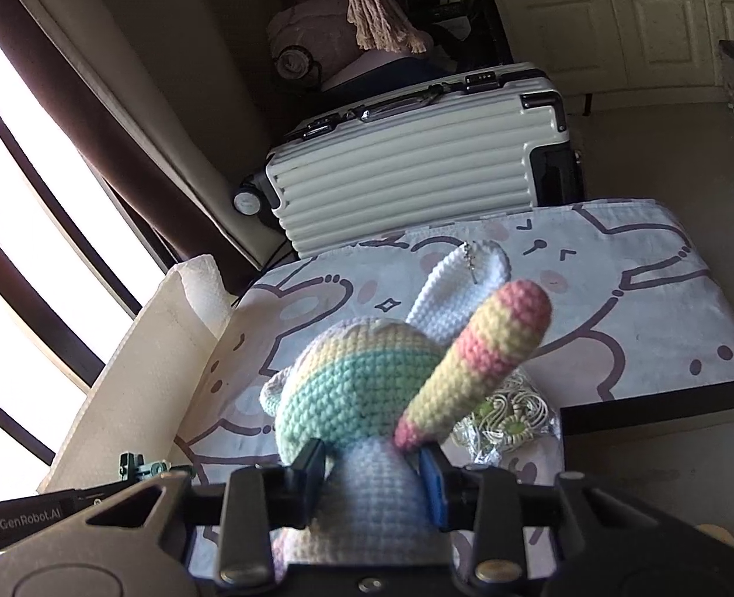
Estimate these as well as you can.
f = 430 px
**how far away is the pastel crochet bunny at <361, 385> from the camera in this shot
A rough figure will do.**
about 12 centimeters

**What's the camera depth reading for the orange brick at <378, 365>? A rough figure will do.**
I can't answer that: there isn't an orange brick in the photo.

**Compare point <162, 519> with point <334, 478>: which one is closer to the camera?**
point <162, 519>

